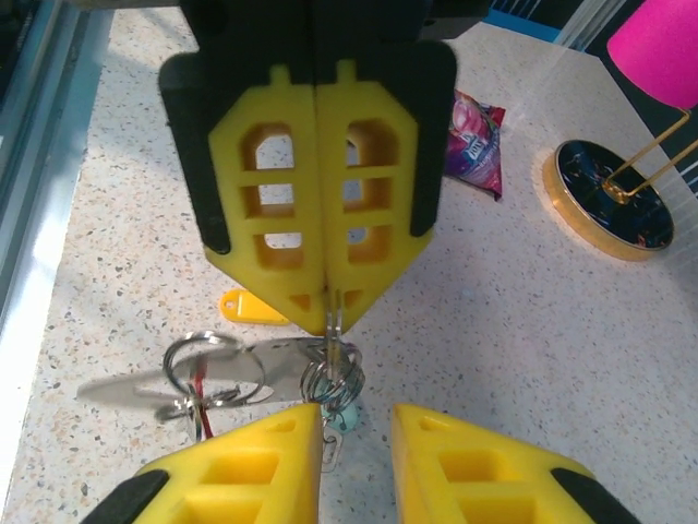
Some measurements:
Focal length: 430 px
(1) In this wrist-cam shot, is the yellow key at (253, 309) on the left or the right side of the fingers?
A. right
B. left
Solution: B.
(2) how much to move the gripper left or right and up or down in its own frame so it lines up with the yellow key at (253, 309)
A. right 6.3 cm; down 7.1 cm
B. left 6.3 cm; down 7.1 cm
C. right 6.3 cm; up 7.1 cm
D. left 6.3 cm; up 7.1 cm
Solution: B.
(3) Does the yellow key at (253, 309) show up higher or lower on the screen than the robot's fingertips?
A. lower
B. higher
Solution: B.
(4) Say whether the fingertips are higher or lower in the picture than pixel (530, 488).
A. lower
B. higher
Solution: B.
